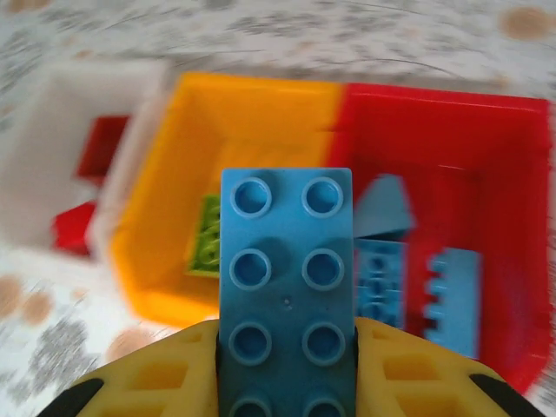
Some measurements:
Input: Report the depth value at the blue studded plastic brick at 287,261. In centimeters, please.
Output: 8.0 centimeters
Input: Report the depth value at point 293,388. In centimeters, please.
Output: 7.7 centimeters
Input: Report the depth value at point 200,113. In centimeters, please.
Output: 26.4 centimeters
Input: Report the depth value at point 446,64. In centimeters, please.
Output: 29.9 centimeters
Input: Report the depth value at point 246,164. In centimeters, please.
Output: 30.1 centimeters
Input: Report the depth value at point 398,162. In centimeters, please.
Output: 27.3 centimeters
